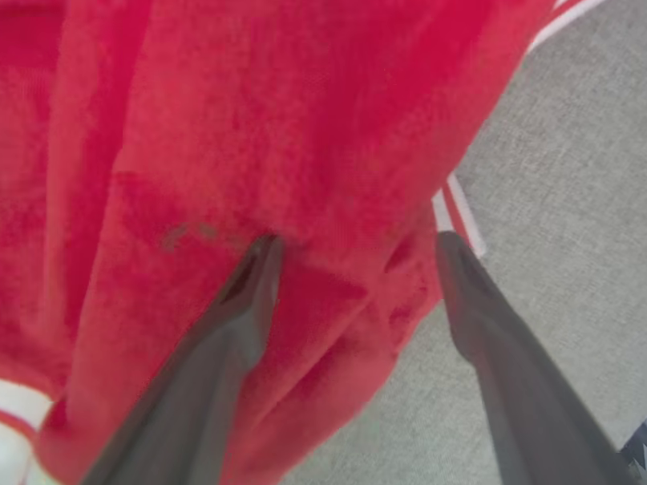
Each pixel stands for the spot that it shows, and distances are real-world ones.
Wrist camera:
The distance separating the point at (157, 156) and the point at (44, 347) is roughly 70 mm.
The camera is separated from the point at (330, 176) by 107 mm.
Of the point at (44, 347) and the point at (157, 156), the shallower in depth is the point at (157, 156).
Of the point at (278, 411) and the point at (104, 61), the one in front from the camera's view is the point at (104, 61).
